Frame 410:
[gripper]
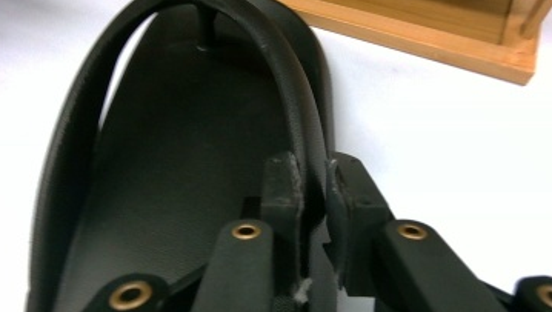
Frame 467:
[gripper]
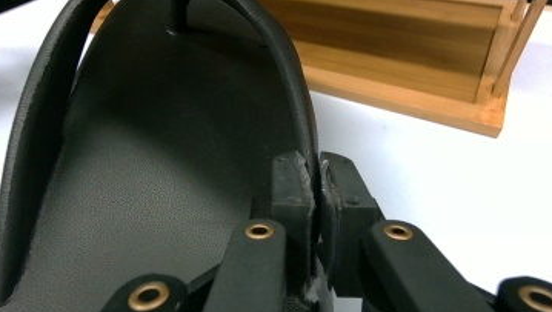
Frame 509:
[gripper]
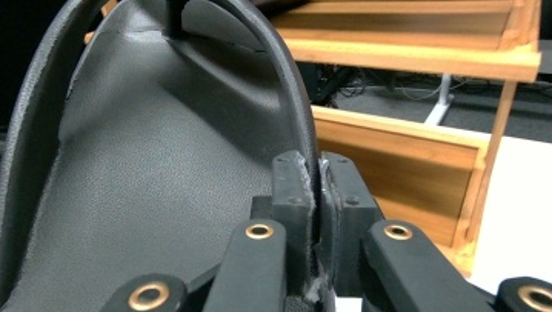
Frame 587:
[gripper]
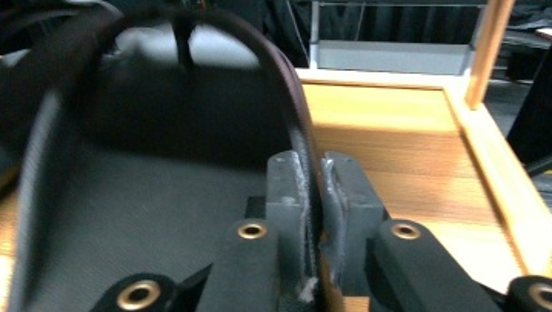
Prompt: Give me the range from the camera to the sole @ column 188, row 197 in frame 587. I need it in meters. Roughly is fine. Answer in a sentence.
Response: From the look of it, the sole @ column 188, row 197 in frame 587 is 0.14m from the camera.

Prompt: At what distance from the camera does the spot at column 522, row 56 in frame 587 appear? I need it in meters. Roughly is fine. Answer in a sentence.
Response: Measured from the camera, the spot at column 522, row 56 in frame 587 is 1.99m away.

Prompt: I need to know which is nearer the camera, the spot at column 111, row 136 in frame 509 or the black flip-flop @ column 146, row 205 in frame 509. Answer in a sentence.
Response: Between the black flip-flop @ column 146, row 205 in frame 509 and the spot at column 111, row 136 in frame 509, the nearer to the camera turns out to be the black flip-flop @ column 146, row 205 in frame 509.

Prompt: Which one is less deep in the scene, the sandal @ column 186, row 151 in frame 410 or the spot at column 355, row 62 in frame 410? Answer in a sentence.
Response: Out of the sandal @ column 186, row 151 in frame 410 and the spot at column 355, row 62 in frame 410, closest to the camera is the sandal @ column 186, row 151 in frame 410.

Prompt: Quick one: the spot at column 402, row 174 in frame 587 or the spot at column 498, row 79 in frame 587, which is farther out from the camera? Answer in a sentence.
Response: From the camera's viewpoint, the farther of the spot at column 498, row 79 in frame 587 and the spot at column 402, row 174 in frame 587 is the spot at column 498, row 79 in frame 587.

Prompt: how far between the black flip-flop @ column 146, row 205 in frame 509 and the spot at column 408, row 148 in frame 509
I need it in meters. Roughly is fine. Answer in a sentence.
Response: distance from the black flip-flop @ column 146, row 205 in frame 509 to the spot at column 408, row 148 in frame 509 is roughly 0.38m

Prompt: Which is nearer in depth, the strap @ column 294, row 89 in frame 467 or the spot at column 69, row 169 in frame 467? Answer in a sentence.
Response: Looking at the strap @ column 294, row 89 in frame 467 and the spot at column 69, row 169 in frame 467, what sits nearer the lens is the strap @ column 294, row 89 in frame 467.

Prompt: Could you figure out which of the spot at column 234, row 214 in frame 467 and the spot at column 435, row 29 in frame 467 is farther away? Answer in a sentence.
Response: Comparing how far the spot at column 234, row 214 in frame 467 and the spot at column 435, row 29 in frame 467 are from the camera, the farther is the spot at column 435, row 29 in frame 467.

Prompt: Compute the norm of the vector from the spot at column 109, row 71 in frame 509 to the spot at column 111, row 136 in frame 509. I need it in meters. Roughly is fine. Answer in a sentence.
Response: The distance separating the spot at column 109, row 71 in frame 509 and the spot at column 111, row 136 in frame 509 is roughly 0.04m.

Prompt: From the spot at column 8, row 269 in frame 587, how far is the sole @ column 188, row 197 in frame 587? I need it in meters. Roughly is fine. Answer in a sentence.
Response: distance from the spot at column 8, row 269 in frame 587 to the sole @ column 188, row 197 in frame 587 is roughly 0.07m

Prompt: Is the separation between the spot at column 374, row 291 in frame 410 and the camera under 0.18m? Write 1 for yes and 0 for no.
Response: 1

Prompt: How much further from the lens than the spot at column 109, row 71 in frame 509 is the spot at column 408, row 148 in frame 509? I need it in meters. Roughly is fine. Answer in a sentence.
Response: Depth-wise, the spot at column 408, row 148 in frame 509 exceeds the spot at column 109, row 71 in frame 509 by 0.26m.

